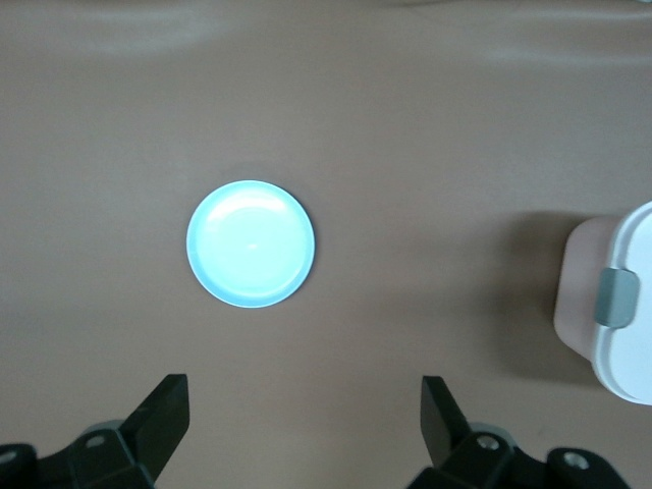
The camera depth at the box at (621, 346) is 438 millimetres.
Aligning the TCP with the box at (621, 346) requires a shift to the right.
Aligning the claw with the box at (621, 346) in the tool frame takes 338 millimetres to the right and 72 millimetres down.
